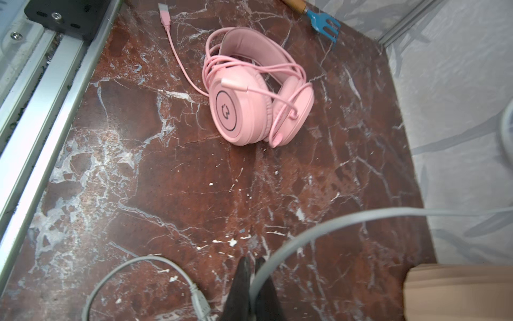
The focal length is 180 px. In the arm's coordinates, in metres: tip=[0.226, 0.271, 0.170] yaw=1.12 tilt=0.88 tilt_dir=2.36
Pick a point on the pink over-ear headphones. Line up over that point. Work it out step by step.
Pink over-ear headphones: at (244, 111)
Where the gripper would land: (201, 244)
Gap right in the picture ≈ 0.026 m
Gap up in the picture ≈ 0.142 m
Picture right, in the arm's axes = (cos(yaw), sin(yaw)) = (cos(1.12), sin(1.12)) = (0.436, 0.900)
Picture up, in the arm's axes = (-sin(yaw), cos(yaw)) = (-0.900, 0.436)
Move = gap right × picture right + gap up × picture up = 0.026 × (0.436, 0.900) + 0.142 × (-0.900, 0.436) = (-0.116, 0.085) m
Target = tip + move = (0.226, 0.271) + (-0.116, 0.085) = (0.110, 0.356) m
Distance to move = √((-0.116)² + 0.085²) = 0.144 m
Lined up already (within 0.02 m)? 0.144 ≥ 0.02, so no
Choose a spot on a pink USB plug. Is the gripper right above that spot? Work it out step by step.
Pink USB plug: at (164, 14)
Where the gripper would land: (201, 244)
Gap right in the picture ≈ -0.094 m
Gap up in the picture ≈ 0.345 m
Picture right, in the arm's axes = (cos(yaw), sin(yaw)) = (cos(1.12), sin(1.12)) = (0.436, 0.900)
Picture up, in the arm's axes = (-sin(yaw), cos(yaw)) = (-0.900, 0.436)
Move = gap right × picture right + gap up × picture up = -0.094 × (0.436, 0.900) + 0.345 × (-0.900, 0.436) = (-0.351, 0.066) m
Target = tip + move = (0.226, 0.271) + (-0.351, 0.066) = (-0.125, 0.337) m
Distance to move = √((-0.351)² + 0.066²) = 0.357 m
Lined up (within 0.02 m)? 0.357 ≥ 0.02, so no
